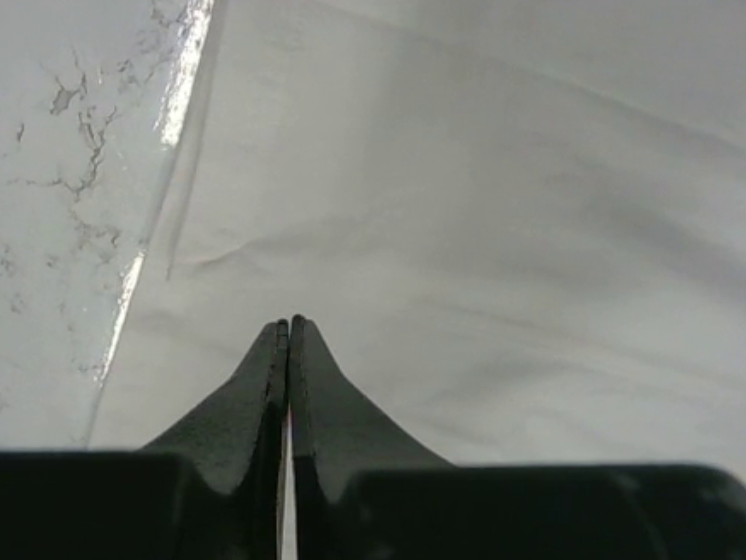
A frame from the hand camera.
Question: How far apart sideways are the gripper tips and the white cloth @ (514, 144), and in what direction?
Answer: Right by 7.0 centimetres

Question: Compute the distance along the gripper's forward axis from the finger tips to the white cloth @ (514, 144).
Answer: Around 7.7 centimetres

